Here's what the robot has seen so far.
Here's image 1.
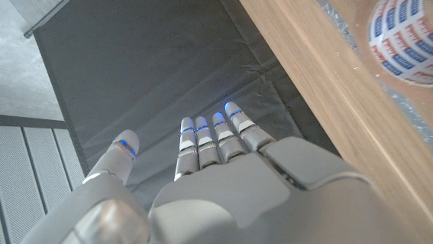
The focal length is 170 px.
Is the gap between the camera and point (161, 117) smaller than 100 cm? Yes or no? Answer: yes
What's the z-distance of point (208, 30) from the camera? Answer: 61 cm
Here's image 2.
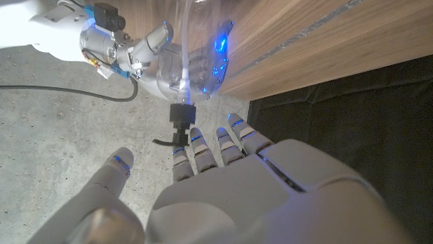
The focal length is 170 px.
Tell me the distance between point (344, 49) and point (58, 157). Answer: 108 cm
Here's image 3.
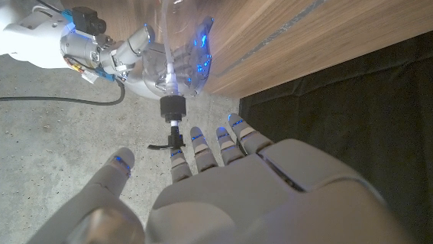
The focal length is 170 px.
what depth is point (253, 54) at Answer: 52 cm
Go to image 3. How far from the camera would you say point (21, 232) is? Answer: 63 cm
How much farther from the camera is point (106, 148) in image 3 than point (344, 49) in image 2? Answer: 37 cm
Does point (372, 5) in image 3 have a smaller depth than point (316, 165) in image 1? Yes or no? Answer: no
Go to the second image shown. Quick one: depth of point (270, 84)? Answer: 65 cm
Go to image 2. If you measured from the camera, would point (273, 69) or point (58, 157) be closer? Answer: point (273, 69)
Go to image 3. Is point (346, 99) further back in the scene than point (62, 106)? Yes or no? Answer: no
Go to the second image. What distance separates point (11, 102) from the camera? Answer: 69 cm
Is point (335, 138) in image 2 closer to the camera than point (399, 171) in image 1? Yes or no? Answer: no
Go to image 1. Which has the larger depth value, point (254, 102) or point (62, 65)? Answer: point (62, 65)
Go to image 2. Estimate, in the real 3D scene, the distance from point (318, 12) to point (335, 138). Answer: 37 cm
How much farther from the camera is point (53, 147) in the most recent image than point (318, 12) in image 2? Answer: 38 cm
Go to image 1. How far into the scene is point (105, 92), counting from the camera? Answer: 68 cm
